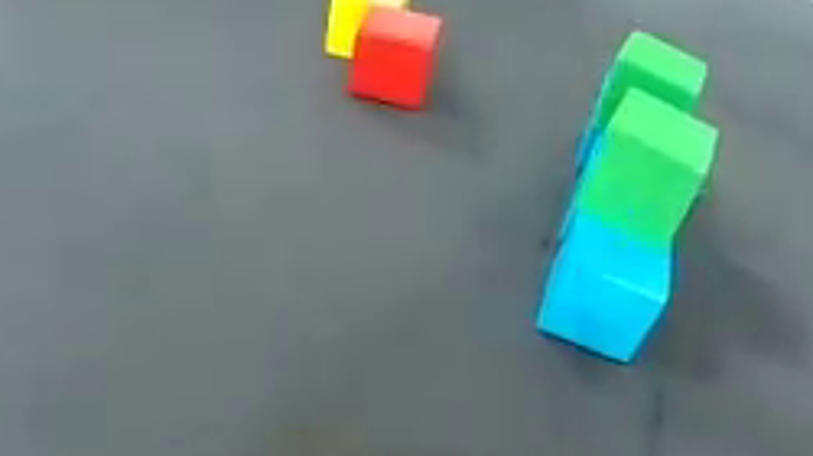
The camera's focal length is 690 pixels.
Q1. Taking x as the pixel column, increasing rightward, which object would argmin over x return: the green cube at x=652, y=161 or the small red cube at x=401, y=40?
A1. the small red cube

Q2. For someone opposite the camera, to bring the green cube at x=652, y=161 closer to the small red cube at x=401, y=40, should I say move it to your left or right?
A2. right

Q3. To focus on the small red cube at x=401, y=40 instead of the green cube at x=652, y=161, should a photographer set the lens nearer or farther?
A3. farther

